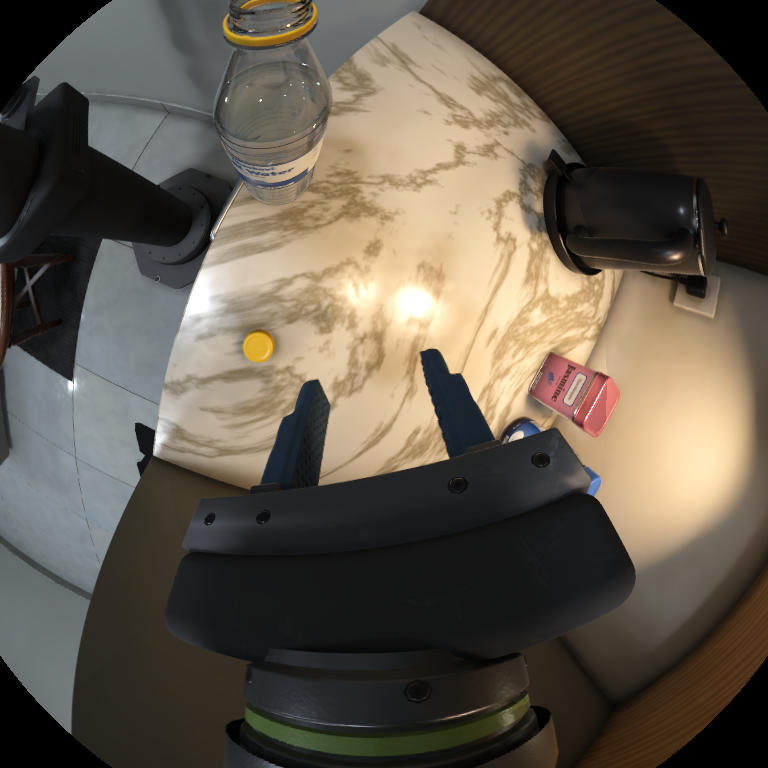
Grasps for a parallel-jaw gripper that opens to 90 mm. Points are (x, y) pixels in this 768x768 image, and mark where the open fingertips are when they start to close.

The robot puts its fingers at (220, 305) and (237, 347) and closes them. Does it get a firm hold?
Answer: No

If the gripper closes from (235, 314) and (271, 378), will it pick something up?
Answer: Yes

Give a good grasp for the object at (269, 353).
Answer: [[236, 333], [282, 354]]

